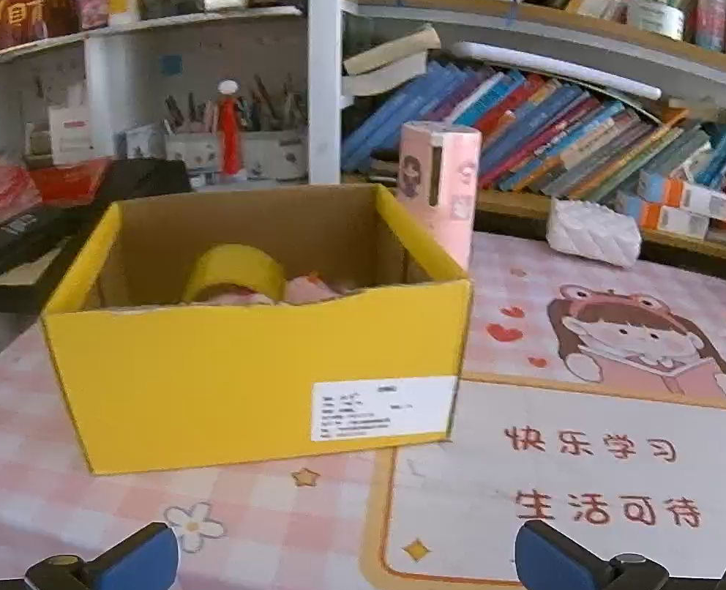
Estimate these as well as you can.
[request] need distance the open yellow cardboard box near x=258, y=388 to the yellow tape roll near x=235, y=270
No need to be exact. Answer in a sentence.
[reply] The straight-line distance between the open yellow cardboard box near x=258, y=388 and the yellow tape roll near x=235, y=270 is 105 mm.
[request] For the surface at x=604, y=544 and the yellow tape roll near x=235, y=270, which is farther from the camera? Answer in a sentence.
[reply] Between the surface at x=604, y=544 and the yellow tape roll near x=235, y=270, the more distant from the lens is the yellow tape roll near x=235, y=270.
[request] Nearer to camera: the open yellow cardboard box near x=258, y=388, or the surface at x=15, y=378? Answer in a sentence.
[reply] Comparing the open yellow cardboard box near x=258, y=388 with the surface at x=15, y=378, the nearer to the camera is the open yellow cardboard box near x=258, y=388.
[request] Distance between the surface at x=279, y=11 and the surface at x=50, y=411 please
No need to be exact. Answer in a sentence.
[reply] distance from the surface at x=279, y=11 to the surface at x=50, y=411 is roughly 639 mm
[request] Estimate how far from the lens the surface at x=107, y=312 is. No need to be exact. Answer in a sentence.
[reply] Seen from the camera, the surface at x=107, y=312 lies at a depth of 263 mm.
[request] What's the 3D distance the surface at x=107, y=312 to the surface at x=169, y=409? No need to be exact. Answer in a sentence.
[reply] The direct distance between the surface at x=107, y=312 and the surface at x=169, y=409 works out to 71 mm.
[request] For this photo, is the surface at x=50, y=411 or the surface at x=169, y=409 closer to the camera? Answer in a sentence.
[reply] Of the surface at x=50, y=411 and the surface at x=169, y=409, the one in front from the camera's view is the surface at x=169, y=409.
